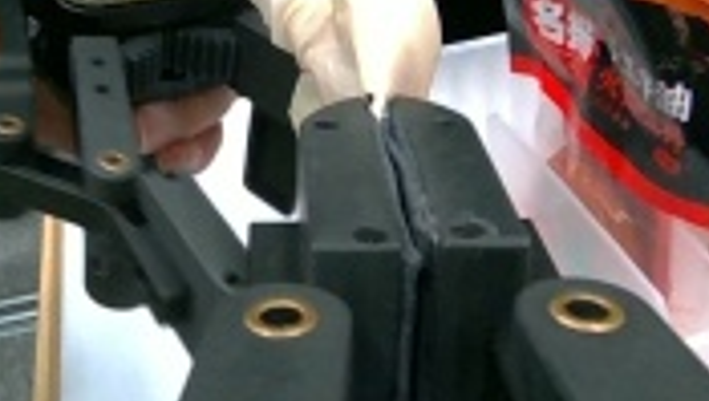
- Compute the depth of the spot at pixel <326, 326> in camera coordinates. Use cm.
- Roughly 6.9 centimeters
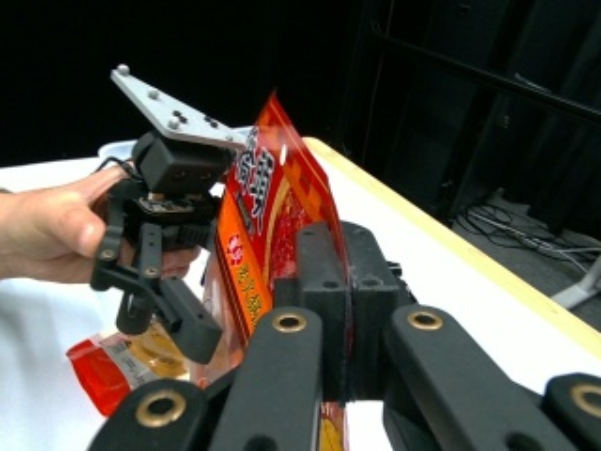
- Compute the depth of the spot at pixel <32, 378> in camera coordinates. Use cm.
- Roughly 31.5 centimeters
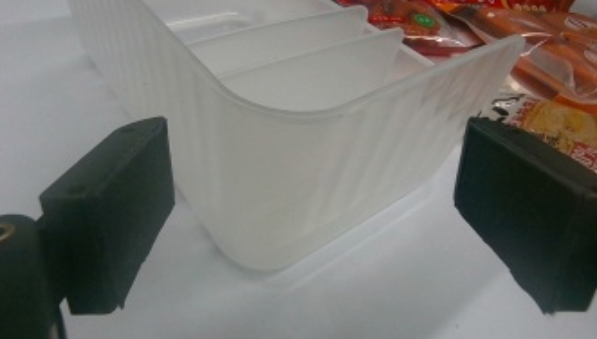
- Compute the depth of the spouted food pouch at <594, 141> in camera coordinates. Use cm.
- Roughly 23.0 centimeters
